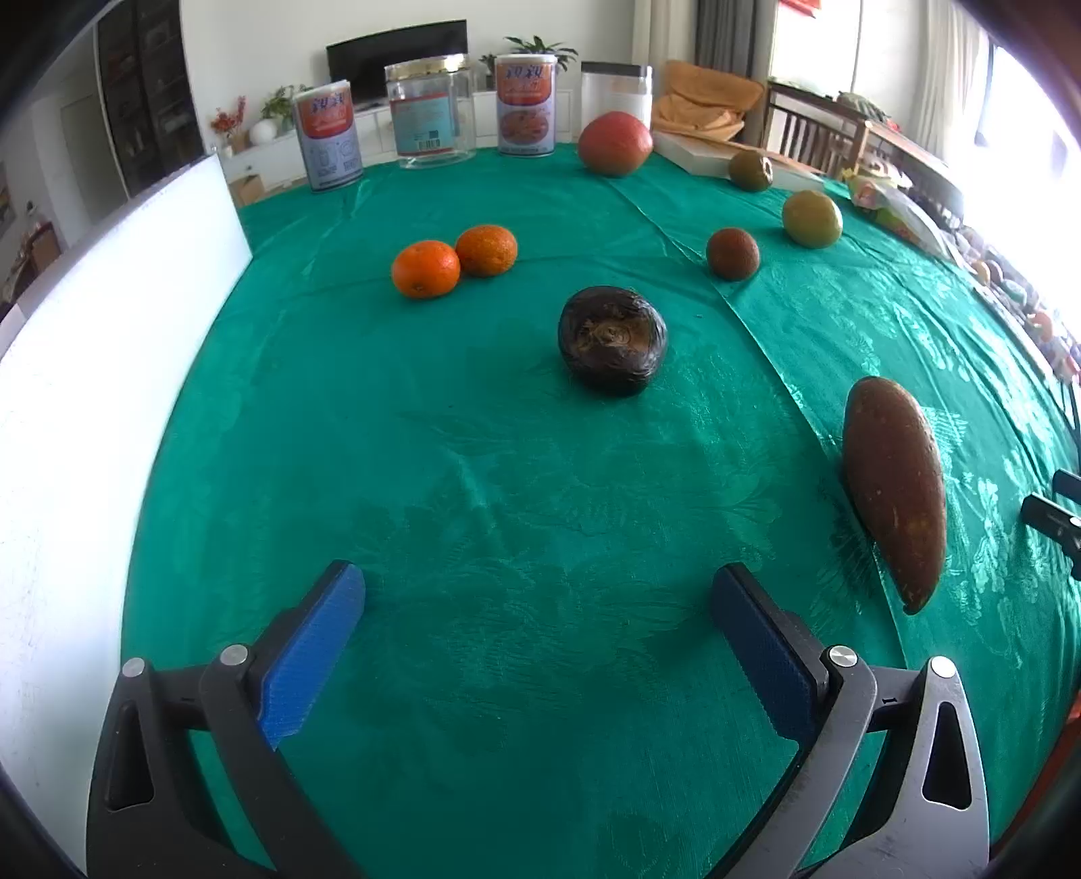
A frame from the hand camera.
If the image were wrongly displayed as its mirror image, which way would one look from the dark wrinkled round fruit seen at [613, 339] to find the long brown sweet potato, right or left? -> Left.
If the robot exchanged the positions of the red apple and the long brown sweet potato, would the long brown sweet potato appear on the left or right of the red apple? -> Left.
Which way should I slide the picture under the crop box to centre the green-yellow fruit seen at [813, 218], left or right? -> Left.
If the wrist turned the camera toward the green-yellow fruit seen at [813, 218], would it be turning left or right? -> Right.
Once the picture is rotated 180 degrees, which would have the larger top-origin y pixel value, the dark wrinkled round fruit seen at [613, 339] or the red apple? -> The red apple.
